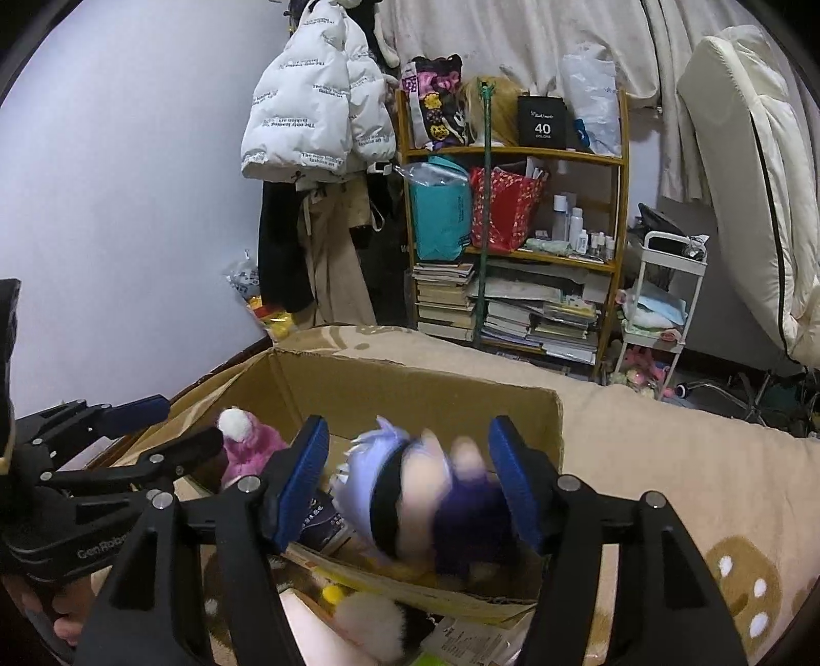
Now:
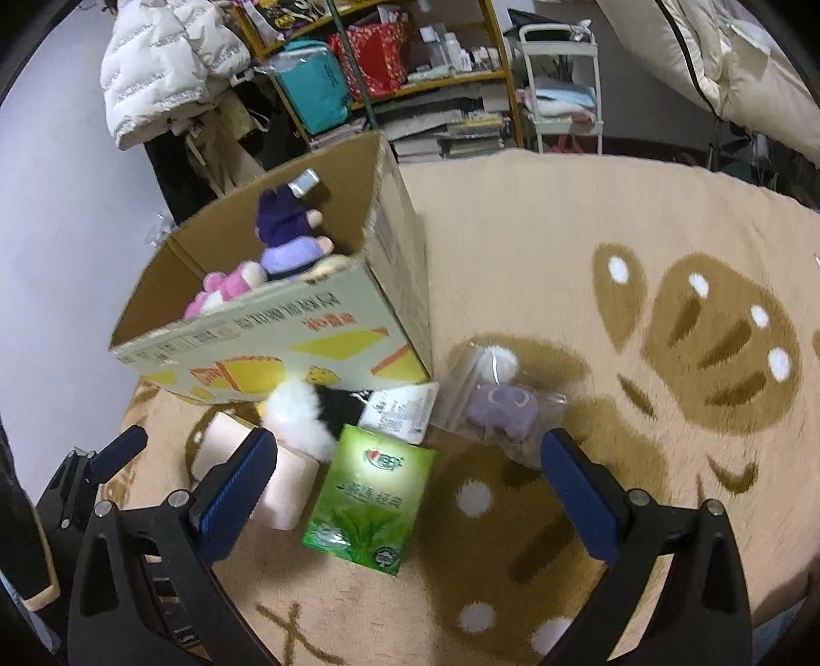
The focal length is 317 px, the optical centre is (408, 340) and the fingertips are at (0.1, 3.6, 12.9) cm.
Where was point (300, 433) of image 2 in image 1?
[381, 645]
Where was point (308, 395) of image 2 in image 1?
[398, 615]
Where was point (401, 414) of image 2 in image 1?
[465, 644]
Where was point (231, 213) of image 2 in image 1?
[357, 376]
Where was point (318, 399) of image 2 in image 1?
[406, 622]
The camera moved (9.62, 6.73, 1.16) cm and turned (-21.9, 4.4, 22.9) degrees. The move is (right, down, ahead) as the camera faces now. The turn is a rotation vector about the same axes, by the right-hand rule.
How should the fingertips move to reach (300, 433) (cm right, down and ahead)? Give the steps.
Same point in image 1: (381, 645)
Lens distortion: too large to triangulate
Estimated depth ≈ 17.4 cm
Right of the camera ≈ -6.4 cm
Down from the camera ≈ 5.5 cm
From the fingertips = (right, down, depth) − fingertips = (-6.4, 5.5, 17.4) − (0.1, 3.6, 12.9) = (-6.5, 1.9, 4.5) cm
If I closed now, would that point be between the fingertips? no
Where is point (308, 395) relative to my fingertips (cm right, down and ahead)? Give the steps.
Same point in image 1: (398, 615)
Lens distortion: too large to triangulate
Estimated depth ≈ 18.2 cm
Right of the camera ≈ -6.0 cm
Down from the camera ≈ 3.3 cm
From the fingertips = (right, down, depth) − fingertips = (-6.0, 3.3, 18.2) − (0.1, 3.6, 12.9) = (-6.1, -0.3, 5.3) cm
If I closed now, would that point be between the fingertips? no
